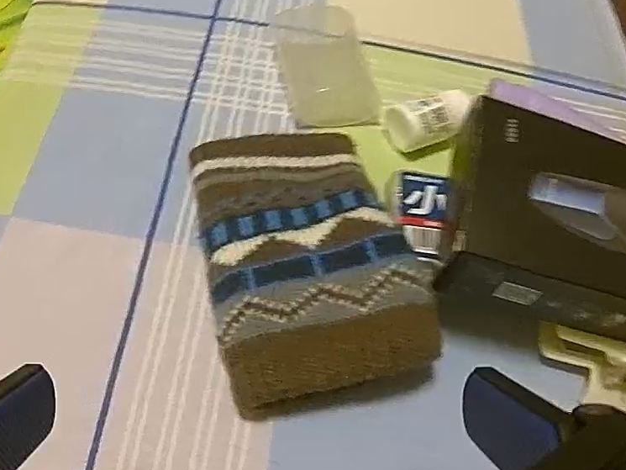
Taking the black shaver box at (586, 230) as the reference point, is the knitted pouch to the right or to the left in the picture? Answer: Left.
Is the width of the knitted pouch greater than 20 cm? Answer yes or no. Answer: No.
